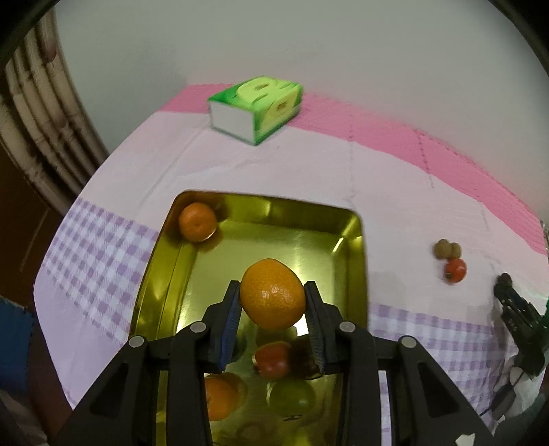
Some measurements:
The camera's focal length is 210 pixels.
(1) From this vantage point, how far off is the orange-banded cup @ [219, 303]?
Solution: I don't see an orange-banded cup.
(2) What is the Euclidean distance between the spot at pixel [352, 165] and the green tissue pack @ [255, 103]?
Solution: Measured point to point, the spot at pixel [352, 165] and the green tissue pack @ [255, 103] are 163 mm apart.
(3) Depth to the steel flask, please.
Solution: I can't tell, because I don't see any steel flask.
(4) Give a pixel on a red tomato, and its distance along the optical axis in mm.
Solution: [272, 360], 139 mm
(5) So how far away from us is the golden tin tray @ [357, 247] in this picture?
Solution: The range from the camera to the golden tin tray @ [357, 247] is 178 mm.
